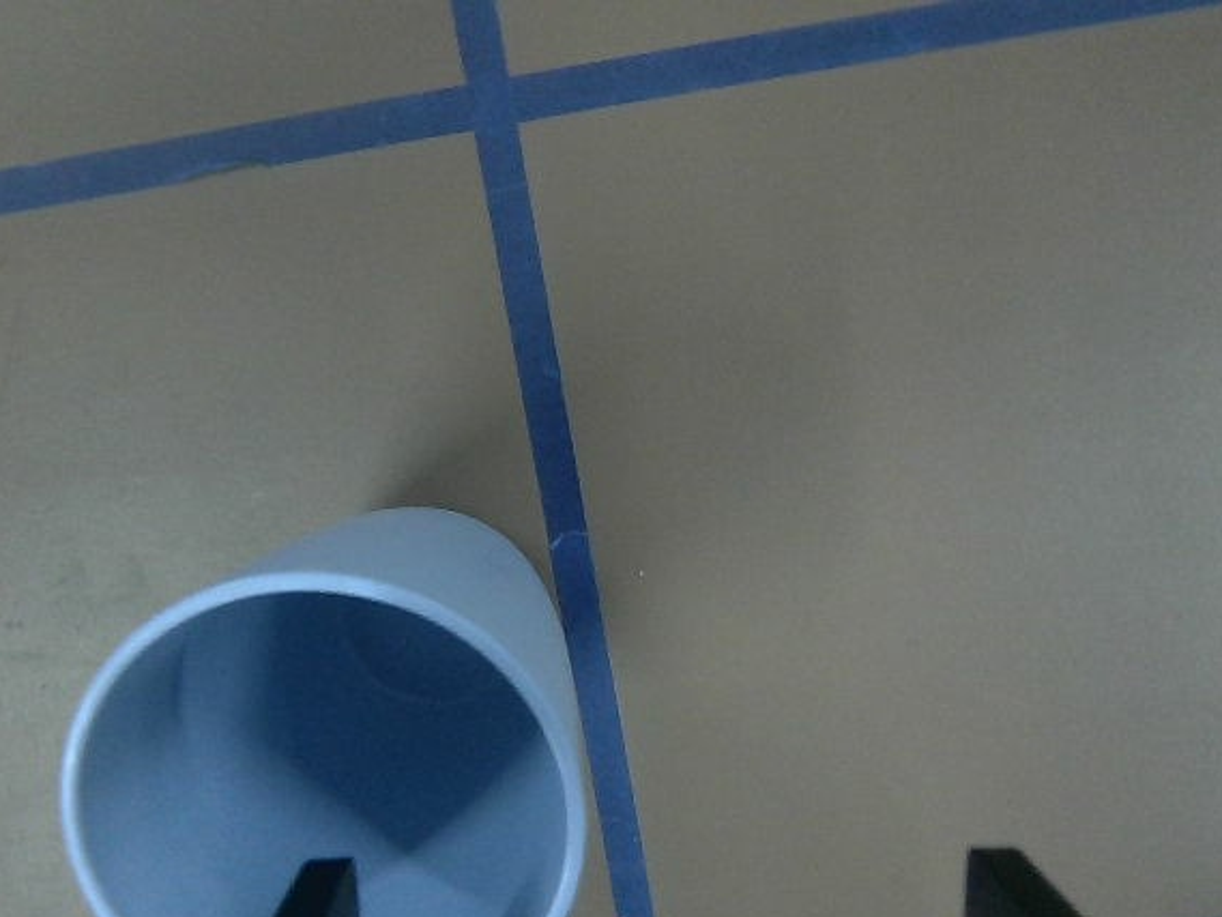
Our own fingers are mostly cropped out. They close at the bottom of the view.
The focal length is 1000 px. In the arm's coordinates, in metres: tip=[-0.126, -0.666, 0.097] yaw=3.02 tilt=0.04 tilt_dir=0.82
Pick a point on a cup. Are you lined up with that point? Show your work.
Cup: at (359, 699)
Spot straight below the gripper: (638, 688)
Error right in the picture ≈ -0.069 m
Error up in the picture ≈ 0.002 m
Picture right, in the arm's axes = (cos(yaw), sin(yaw)) = (cos(3.02), sin(3.02)) = (-0.993, 0.121)
Picture up, in the arm's axes = (-sin(yaw), cos(yaw)) = (-0.121, -0.993)
Move = error right * picture right + error up * picture up = -0.069 * (-0.993, 0.121) + 0.002 * (-0.121, -0.993) = (0.068, -0.010) m
Target = tip + move = (-0.126, -0.666) + (0.068, -0.010) = (-0.058, -0.676) m
Length of the move = sqrt(0.068^2 + (-0.010)^2) = 0.069 m
Lined up (within 0.02 m)? 0.069 >= 0.02, so no
